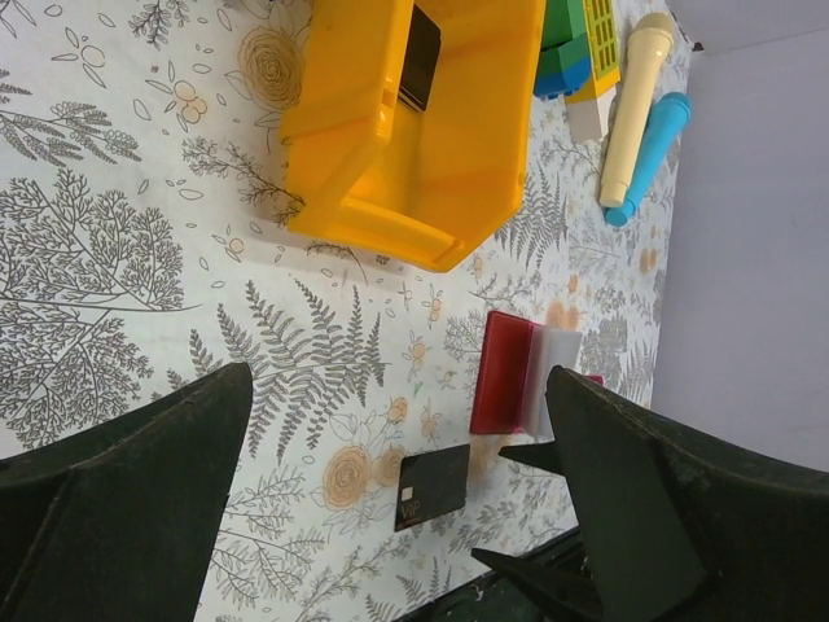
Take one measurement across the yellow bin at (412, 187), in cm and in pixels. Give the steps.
Physical span ≈ 13.5 cm
Edge pixels: (287, 111), (526, 139)
Span in pixels = √((526 − 287)² + (139 − 111)²) = 241 px
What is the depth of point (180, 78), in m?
0.223
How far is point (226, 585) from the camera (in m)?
0.261
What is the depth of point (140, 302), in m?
0.219
